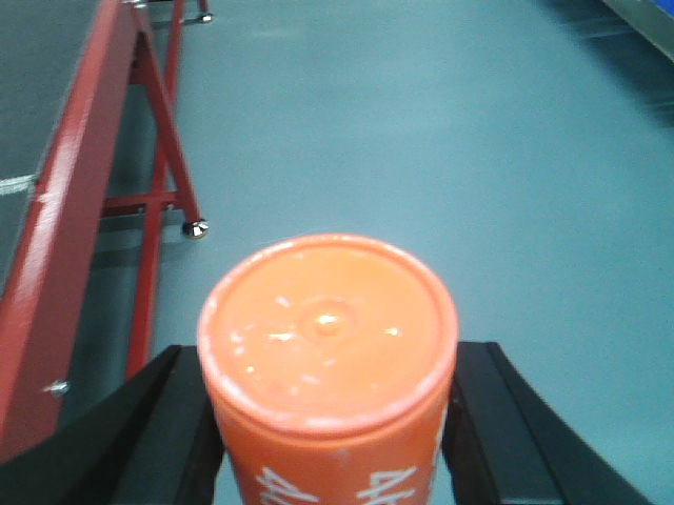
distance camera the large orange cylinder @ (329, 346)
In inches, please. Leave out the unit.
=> 4.3
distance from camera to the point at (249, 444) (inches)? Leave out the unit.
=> 4.2
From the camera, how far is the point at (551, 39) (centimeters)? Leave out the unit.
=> 222.6
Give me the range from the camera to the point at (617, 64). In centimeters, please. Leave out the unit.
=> 209.4
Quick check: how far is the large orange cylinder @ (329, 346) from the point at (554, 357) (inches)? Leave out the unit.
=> 52.8
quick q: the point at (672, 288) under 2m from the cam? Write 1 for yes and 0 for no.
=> 1
